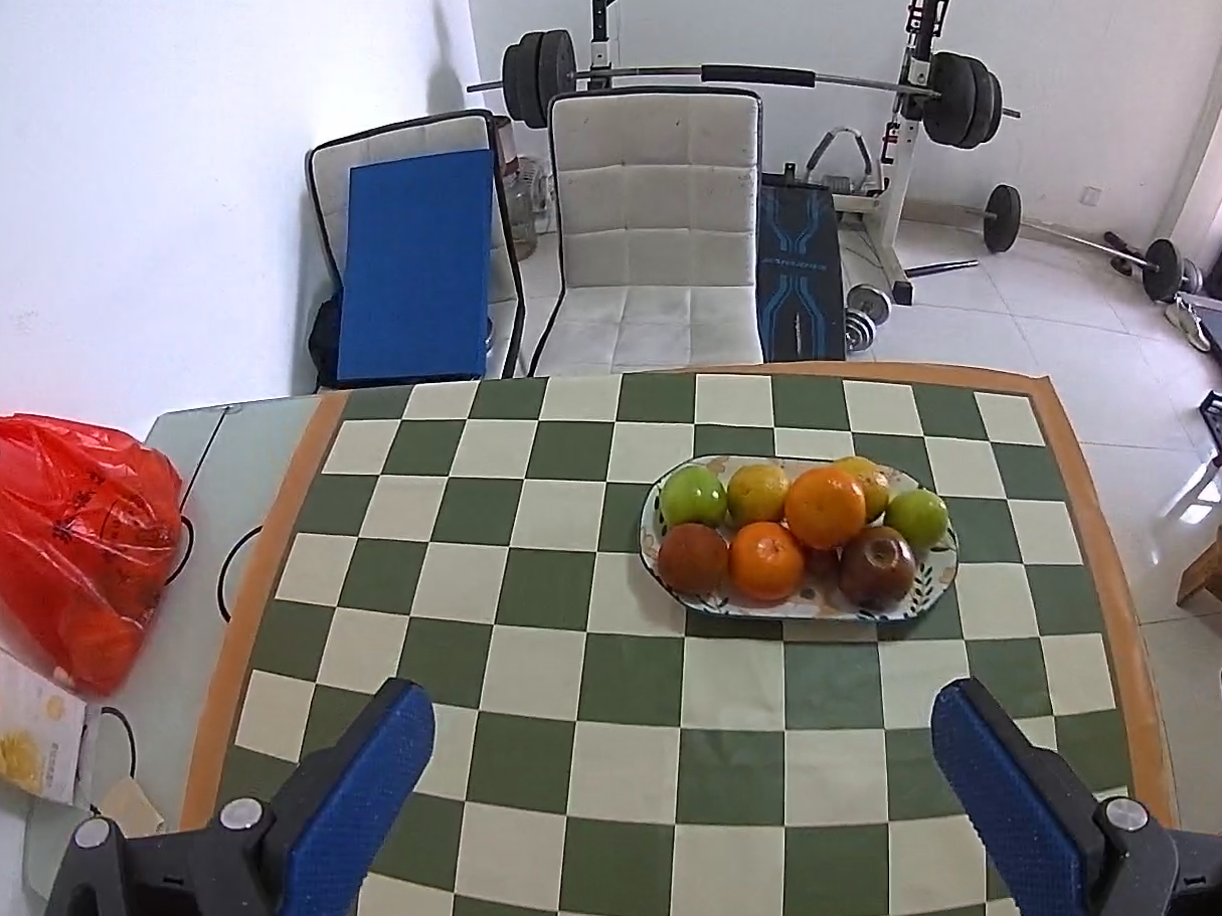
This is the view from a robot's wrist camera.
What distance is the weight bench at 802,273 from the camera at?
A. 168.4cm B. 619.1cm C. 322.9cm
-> A. 168.4cm
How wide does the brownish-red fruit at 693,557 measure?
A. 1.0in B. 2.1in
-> B. 2.1in
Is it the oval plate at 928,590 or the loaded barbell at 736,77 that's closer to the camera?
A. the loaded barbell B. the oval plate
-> B. the oval plate
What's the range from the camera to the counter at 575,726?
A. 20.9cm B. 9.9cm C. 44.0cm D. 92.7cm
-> C. 44.0cm
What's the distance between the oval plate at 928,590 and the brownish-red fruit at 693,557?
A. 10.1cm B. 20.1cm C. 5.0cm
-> B. 20.1cm
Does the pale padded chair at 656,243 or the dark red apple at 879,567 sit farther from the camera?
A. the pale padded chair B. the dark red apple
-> A. the pale padded chair
